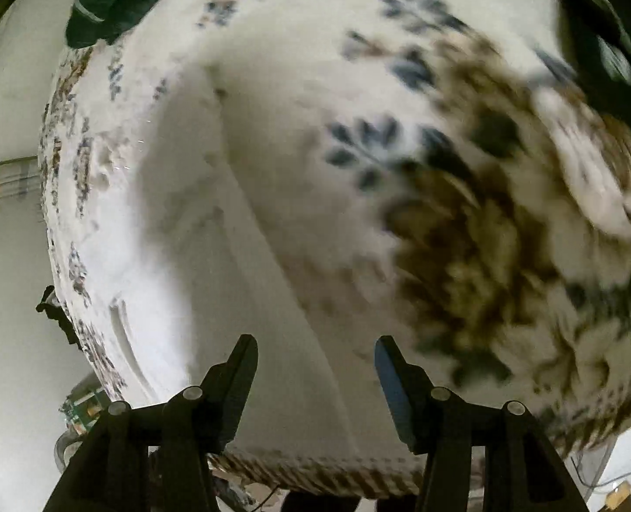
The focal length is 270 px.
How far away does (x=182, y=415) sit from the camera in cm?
6.1

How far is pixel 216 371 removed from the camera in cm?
8.9

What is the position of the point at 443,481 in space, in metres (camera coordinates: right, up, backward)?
(0.028, -0.048, -0.039)

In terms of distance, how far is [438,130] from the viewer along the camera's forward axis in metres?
0.115

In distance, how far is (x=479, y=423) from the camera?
0.191 feet

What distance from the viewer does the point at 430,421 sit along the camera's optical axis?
0.210 ft

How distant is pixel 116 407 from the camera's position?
0.059 meters

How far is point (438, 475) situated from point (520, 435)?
30 millimetres

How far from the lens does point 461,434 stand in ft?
0.169

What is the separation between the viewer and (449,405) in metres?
0.065

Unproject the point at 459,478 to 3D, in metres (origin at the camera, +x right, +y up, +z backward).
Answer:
(0.032, -0.049, -0.039)

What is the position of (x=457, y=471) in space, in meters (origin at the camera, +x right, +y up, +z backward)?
(0.032, -0.048, -0.041)

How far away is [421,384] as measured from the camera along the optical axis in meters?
0.079
